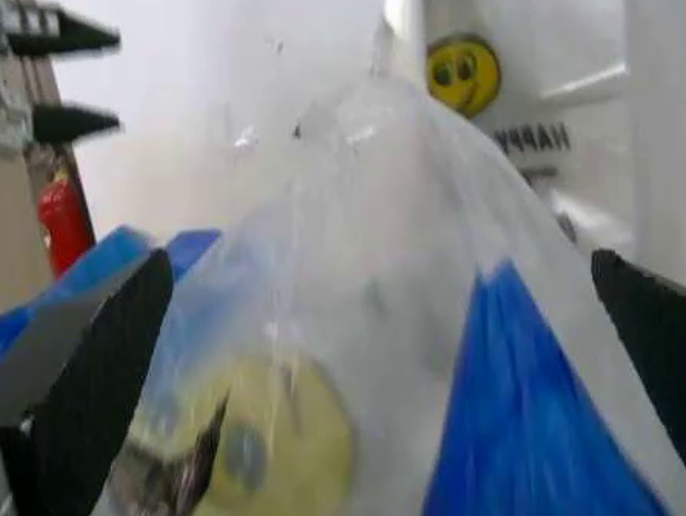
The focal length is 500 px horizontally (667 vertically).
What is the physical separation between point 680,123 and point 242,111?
0.495 metres

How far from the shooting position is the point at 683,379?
96 mm

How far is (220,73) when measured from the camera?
2.251 feet

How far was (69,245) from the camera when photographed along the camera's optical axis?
40.49 inches

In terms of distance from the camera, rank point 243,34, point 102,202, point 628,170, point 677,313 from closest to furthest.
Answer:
point 677,313 → point 628,170 → point 243,34 → point 102,202

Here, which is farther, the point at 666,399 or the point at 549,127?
the point at 549,127

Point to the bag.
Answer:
[348,407]

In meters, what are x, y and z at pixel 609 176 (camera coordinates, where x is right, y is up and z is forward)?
(0.217, 0.050, 0.415)

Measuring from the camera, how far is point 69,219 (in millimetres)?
1025

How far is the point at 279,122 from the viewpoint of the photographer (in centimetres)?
64.7

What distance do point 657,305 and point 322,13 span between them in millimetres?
529

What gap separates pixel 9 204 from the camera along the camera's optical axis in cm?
227.2

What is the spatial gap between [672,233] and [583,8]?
0.538ft

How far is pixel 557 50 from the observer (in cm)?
42.2

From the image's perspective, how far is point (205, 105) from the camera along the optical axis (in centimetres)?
71.7

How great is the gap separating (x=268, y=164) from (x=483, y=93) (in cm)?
30.3

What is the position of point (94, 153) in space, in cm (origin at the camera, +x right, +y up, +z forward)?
(-46.0, 14.4, 90.6)

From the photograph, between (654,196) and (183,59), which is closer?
(654,196)
